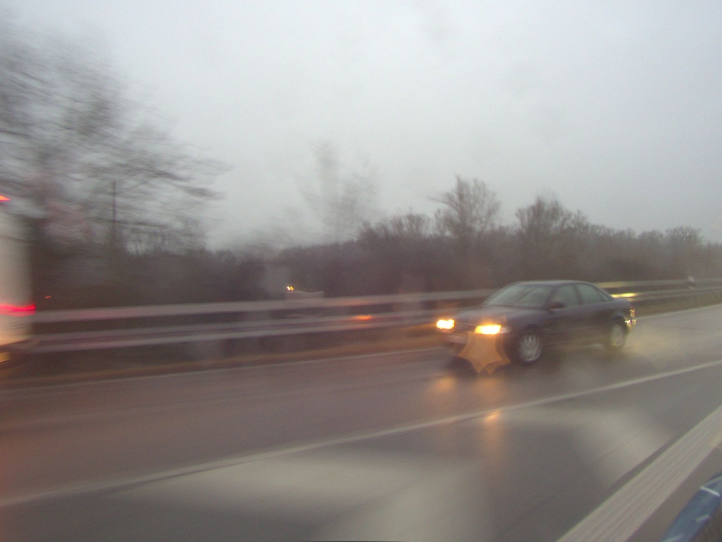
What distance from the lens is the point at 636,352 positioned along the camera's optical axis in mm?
8427

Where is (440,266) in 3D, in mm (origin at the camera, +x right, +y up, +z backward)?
(2910, 177, -16433)

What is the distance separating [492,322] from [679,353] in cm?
360

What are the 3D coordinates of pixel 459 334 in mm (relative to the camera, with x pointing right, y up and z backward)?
(1771, -1109, -8124)

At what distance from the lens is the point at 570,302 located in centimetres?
805

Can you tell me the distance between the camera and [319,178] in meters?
21.1

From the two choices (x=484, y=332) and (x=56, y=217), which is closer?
(x=484, y=332)

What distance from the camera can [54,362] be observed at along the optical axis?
11.2m

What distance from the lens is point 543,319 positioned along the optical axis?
767 centimetres

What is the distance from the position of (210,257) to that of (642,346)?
10989 mm

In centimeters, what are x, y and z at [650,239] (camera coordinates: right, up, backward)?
(4194, 441, -6564)

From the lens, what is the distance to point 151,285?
12.9 meters

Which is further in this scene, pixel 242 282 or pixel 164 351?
pixel 242 282

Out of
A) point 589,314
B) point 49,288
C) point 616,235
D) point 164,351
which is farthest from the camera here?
point 616,235

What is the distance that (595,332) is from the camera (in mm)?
8285

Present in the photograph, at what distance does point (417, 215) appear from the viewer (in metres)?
76.5

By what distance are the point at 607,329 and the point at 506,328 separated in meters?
2.30

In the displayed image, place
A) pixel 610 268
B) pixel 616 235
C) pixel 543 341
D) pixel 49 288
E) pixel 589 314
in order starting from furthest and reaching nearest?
1. pixel 616 235
2. pixel 610 268
3. pixel 49 288
4. pixel 589 314
5. pixel 543 341

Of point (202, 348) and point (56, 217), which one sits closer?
point (202, 348)

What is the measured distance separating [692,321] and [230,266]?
13797 mm

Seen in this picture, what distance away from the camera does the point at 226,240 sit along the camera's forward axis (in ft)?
45.6

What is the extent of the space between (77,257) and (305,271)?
8719 mm

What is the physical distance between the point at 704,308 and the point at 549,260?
7.50m
